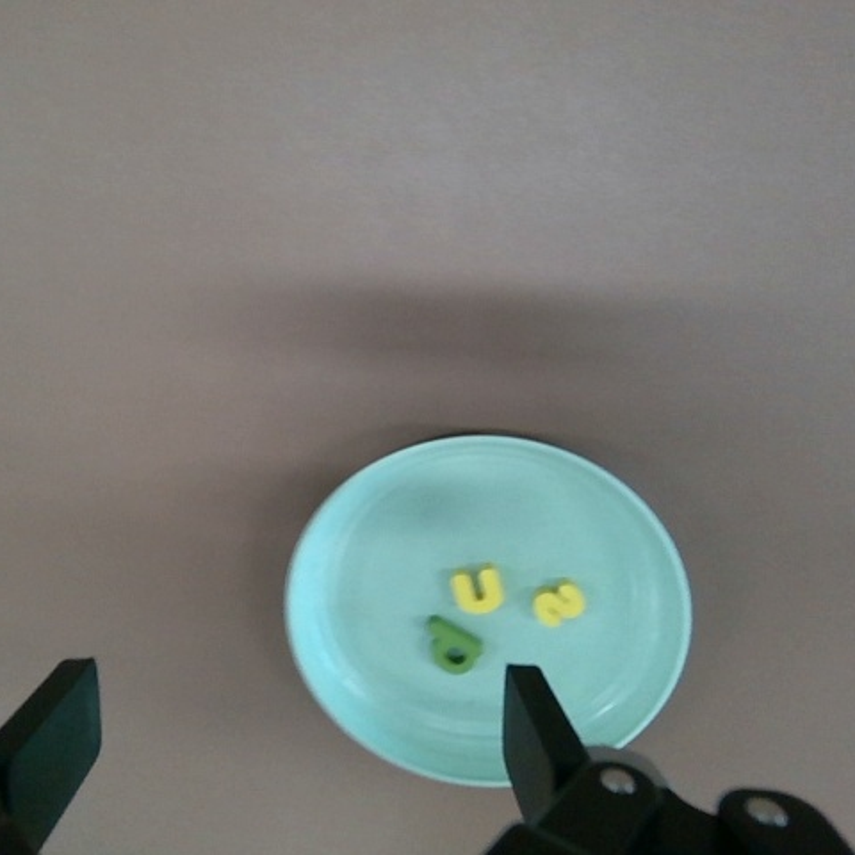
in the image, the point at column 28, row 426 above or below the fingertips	above
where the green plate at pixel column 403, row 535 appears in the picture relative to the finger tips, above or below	above
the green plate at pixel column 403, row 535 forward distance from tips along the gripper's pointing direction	19.6 centimeters
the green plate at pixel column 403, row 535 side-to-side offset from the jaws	3.9 centimeters right
